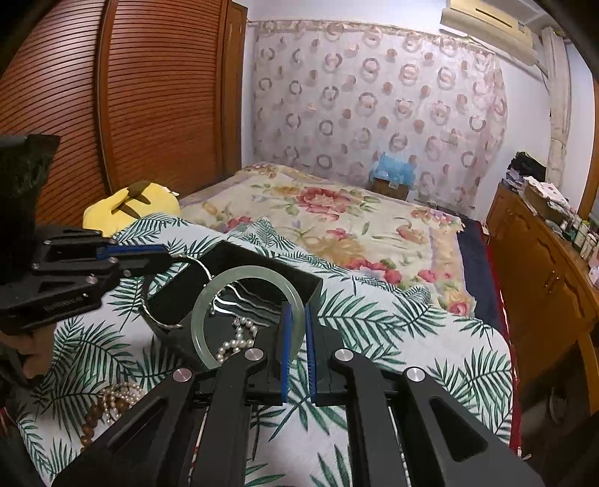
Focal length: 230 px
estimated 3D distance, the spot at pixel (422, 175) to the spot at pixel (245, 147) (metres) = 1.73
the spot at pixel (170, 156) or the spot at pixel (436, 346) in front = spot at pixel (436, 346)
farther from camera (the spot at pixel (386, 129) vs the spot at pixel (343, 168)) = spot at pixel (343, 168)
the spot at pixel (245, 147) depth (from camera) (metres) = 2.18
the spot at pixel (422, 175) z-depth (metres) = 1.67
